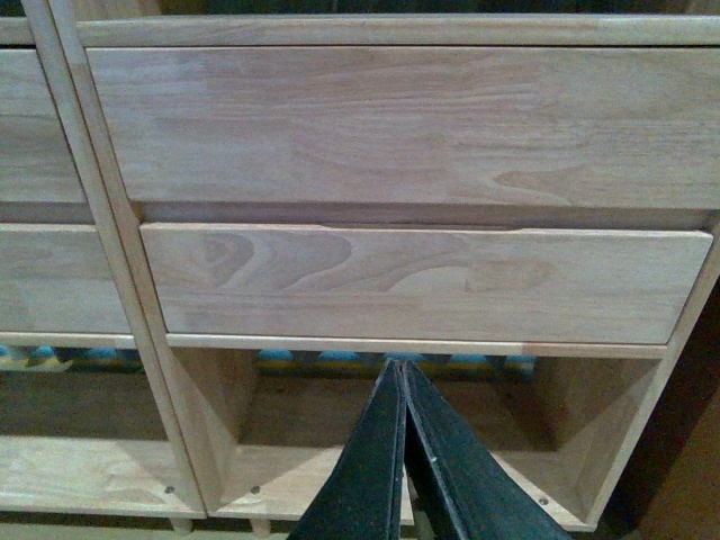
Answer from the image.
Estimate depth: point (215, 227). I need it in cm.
44.0 cm.
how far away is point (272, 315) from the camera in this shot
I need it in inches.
19.5 in.
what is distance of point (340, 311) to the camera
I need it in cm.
48.7 cm.
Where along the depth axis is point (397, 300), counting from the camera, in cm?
47.6 cm.
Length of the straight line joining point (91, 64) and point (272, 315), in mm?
282 mm.
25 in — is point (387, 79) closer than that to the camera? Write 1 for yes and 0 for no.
1
